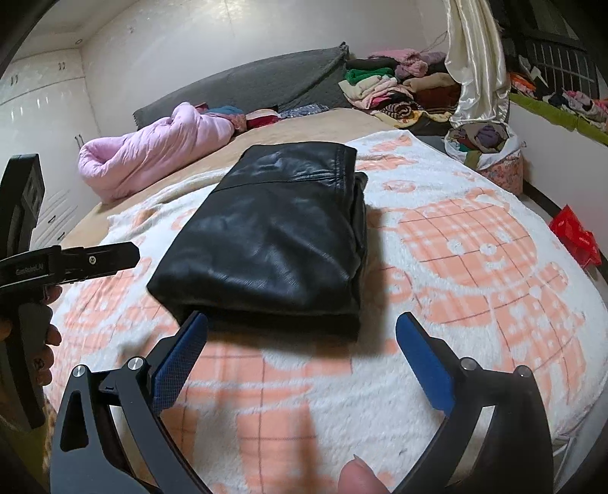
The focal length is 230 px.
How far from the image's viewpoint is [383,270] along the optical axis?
238 mm

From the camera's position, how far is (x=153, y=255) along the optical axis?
1.246ft

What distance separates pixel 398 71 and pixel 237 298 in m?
1.816

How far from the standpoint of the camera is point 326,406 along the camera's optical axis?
0.500 feet

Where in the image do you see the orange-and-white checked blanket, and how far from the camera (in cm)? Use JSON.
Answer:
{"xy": [475, 266], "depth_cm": 21.1}

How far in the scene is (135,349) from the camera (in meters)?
0.211

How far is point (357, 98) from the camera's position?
1401mm

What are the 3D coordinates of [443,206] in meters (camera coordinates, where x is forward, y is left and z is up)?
(0.307, -0.217, 0.066)

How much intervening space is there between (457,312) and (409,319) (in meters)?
0.131

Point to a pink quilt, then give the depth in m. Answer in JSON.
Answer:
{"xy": [152, 151], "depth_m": 0.880}

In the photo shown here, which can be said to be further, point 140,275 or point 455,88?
point 455,88

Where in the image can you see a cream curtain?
(475,57)

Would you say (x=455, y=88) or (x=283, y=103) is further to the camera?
(x=283, y=103)

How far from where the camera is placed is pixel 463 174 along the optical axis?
1.250ft

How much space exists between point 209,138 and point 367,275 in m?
1.206

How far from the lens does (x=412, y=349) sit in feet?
0.289

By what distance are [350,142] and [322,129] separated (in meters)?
0.372

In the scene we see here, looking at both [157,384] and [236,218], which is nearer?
[157,384]

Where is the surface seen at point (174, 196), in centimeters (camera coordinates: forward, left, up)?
(59.9, 37.3, 15.5)

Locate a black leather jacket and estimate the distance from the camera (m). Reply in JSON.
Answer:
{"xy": [273, 236], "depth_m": 0.188}

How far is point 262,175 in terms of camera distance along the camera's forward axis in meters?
0.280
